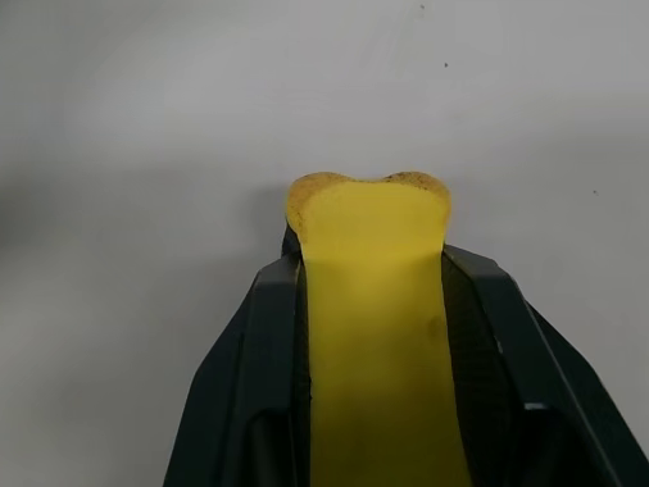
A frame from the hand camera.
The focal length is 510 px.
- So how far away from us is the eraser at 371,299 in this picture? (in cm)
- Roughly 9.2 centimetres.
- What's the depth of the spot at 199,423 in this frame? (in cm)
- It's roughly 6.2 centimetres from the lens.
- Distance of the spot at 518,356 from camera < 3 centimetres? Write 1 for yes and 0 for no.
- 0
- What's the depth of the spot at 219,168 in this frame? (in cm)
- It's about 12.0 centimetres away.
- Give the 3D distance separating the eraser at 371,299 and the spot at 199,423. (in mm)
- About 39 millimetres apart.
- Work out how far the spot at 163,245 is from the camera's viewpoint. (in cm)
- About 11.1 centimetres.
